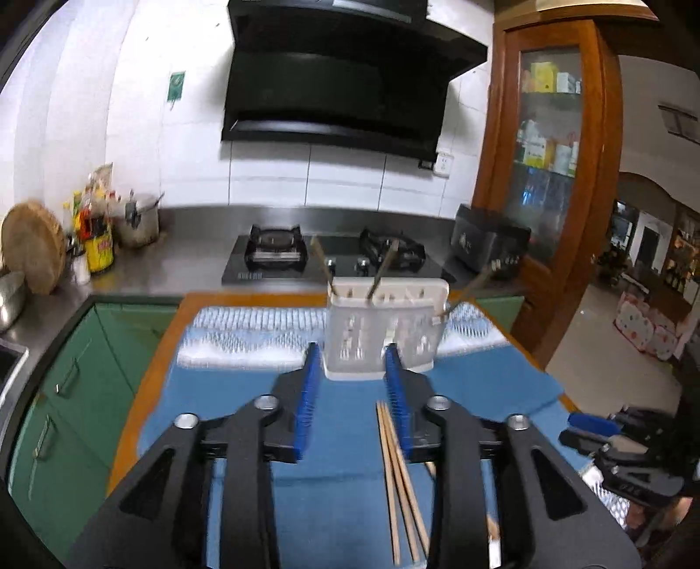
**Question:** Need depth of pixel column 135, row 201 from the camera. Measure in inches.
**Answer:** 27.7

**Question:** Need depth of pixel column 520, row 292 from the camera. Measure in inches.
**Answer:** 36.5

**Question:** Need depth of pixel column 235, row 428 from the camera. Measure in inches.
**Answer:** 2.5

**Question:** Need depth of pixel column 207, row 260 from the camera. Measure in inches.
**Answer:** 30.7

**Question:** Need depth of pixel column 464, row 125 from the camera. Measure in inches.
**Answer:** 42.6

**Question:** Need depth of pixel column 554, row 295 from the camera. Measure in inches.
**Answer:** 33.5

